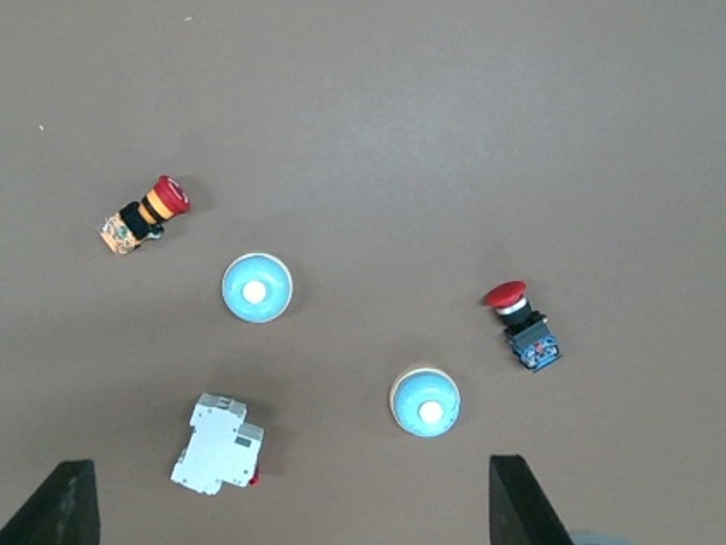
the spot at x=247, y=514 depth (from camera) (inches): 25.3
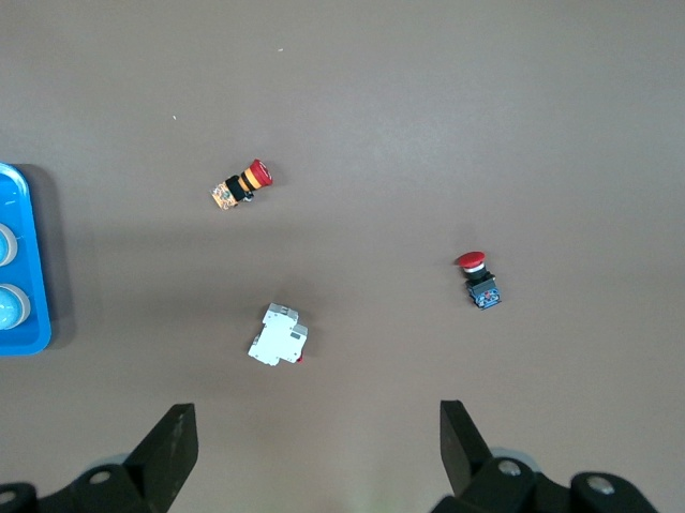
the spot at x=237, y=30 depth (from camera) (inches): 21.1
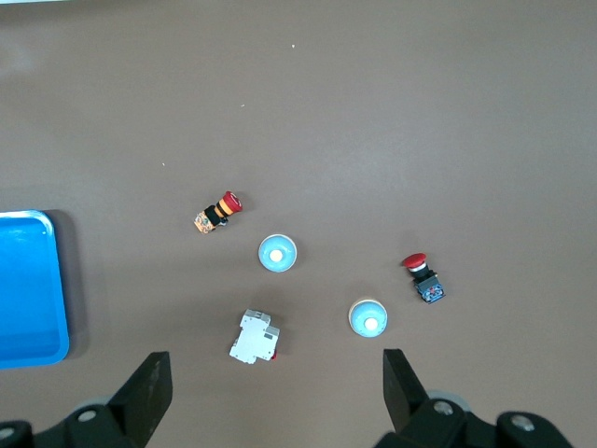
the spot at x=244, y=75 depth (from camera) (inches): 23.6
